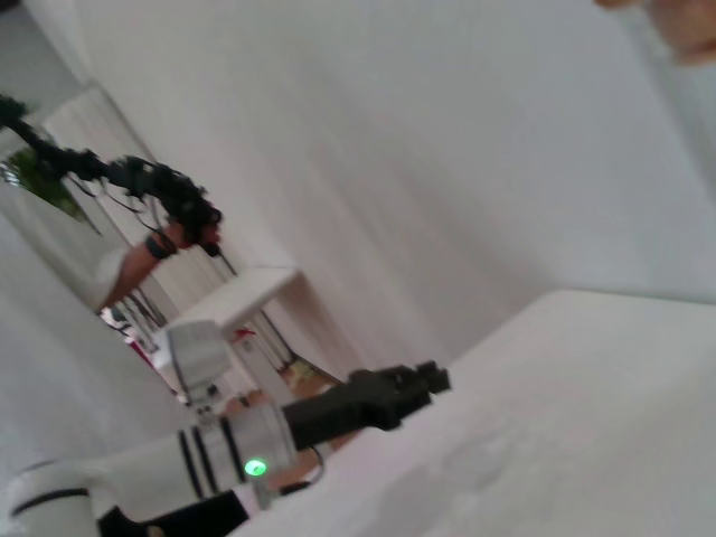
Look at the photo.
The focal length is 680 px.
* **the spot at (x=333, y=282) distance from the spot at (x=628, y=267) (centimetres):** 106.5
* **the spot at (x=486, y=322) distance from the spot at (x=371, y=247) (centimetres):** 32.9
* **the spot at (x=368, y=510) distance from the spot at (x=314, y=248) (centimetres):** 109.2
* **the spot at (x=368, y=510) range from camera (centimetres):** 65.2
